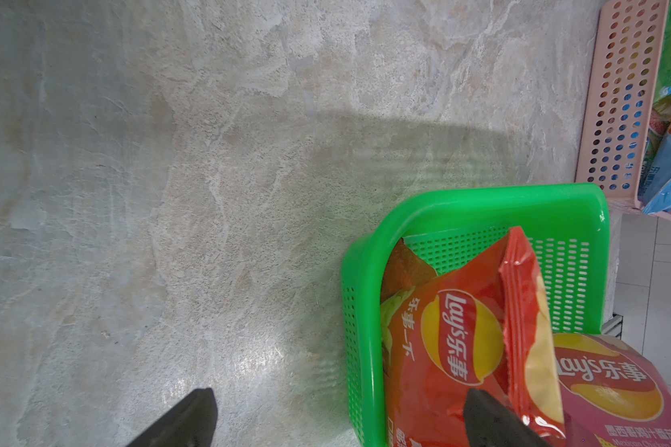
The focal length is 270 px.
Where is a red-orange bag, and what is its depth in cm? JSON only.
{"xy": [465, 327], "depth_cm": 12.8}
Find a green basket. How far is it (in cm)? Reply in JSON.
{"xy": [559, 223], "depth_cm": 35.7}
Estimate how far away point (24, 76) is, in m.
0.151
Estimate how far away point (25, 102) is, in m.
0.153
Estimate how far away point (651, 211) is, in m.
0.422
